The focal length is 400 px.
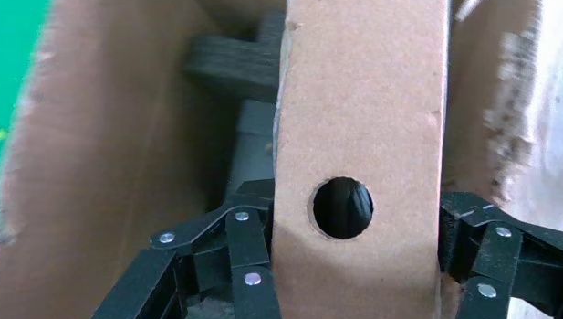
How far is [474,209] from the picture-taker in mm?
119

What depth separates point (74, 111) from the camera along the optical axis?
0.338 m

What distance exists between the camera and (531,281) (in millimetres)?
101

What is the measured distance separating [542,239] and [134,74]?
14.56 inches

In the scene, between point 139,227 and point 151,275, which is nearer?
point 151,275

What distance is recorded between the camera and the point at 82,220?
364 mm

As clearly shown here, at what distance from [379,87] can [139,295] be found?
84 mm

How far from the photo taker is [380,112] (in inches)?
4.61

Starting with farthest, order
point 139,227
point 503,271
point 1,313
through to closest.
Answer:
point 139,227 → point 1,313 → point 503,271

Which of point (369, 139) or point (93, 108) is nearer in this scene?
point (369, 139)

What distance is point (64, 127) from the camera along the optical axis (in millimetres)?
333

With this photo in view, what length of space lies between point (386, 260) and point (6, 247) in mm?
300

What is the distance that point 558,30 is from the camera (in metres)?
0.413

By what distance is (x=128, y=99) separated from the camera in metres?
0.389

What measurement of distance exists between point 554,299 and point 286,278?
0.074 meters

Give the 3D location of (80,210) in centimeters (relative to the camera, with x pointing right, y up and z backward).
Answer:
(-17.2, -4.4, -35.9)

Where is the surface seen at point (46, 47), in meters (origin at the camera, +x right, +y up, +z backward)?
(-0.173, 0.082, -0.308)

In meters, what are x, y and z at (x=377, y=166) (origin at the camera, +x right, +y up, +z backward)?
(0.029, -0.002, -0.117)

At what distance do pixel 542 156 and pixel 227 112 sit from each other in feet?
1.180

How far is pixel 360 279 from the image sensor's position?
0.117 m

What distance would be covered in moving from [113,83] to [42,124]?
7.2cm

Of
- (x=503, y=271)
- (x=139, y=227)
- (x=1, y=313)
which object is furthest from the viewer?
(x=139, y=227)

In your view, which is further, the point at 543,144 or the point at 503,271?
the point at 543,144
